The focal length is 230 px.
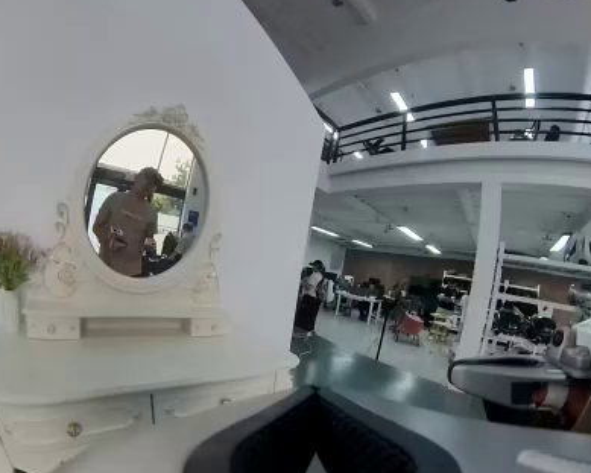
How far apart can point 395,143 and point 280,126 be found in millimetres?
2552

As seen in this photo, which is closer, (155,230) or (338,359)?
(155,230)

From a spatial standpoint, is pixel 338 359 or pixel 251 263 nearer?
pixel 251 263

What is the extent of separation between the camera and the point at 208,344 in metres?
0.74

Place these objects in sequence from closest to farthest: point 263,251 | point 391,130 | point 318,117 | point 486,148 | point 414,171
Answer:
1. point 263,251
2. point 318,117
3. point 486,148
4. point 414,171
5. point 391,130

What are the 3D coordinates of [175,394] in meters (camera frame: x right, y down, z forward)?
(-0.343, 0.421, 0.502)

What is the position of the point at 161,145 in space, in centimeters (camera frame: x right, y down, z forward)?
(-51.0, -36.4, 82.0)

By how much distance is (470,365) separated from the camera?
14.9 centimetres

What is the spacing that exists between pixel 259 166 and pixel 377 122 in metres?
3.21

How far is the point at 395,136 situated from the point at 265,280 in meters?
3.21

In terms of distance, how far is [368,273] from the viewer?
471.3cm

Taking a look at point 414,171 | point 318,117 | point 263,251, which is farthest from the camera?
point 414,171

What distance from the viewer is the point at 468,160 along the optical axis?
7.415 feet

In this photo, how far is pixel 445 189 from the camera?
104.29 inches

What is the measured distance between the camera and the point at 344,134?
12.782ft

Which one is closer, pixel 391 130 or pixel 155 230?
pixel 155 230

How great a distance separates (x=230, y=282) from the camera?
99.8 centimetres

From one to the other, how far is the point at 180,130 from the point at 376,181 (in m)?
2.92

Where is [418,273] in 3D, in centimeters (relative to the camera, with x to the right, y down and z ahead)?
(273.2, 74.3, 463.5)

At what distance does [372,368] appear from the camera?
7.749 feet

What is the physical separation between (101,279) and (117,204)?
0.869ft

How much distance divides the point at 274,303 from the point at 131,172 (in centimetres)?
89.3

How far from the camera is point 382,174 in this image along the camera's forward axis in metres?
3.17
